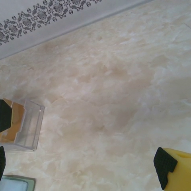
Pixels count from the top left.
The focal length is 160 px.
Query: Determine if the end effector, advanced 6 inches along its pointing direction, would still be short of the box at (28, 127). Return JSON.
Result: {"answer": true}
Query: can u tell if the box at (28, 127) is left or right of gripper
Return JSON.
Result: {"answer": "left"}
